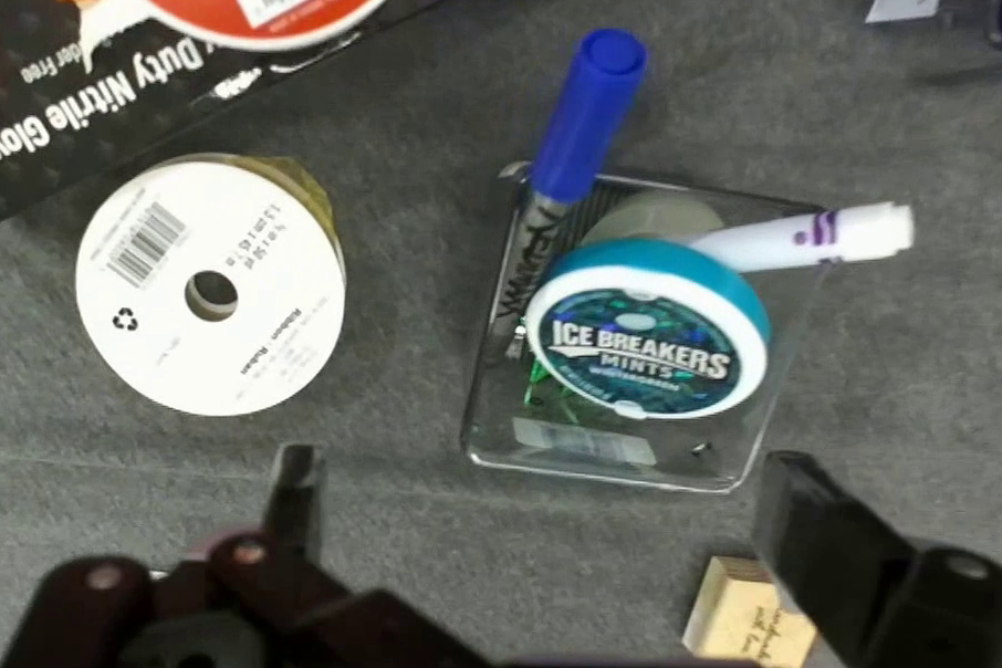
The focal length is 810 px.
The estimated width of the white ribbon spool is 0.101 m.
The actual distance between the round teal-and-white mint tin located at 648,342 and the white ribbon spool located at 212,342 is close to 0.164 m.
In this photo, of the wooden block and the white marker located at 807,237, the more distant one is the wooden block.
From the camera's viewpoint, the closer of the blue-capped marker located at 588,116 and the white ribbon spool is the blue-capped marker.
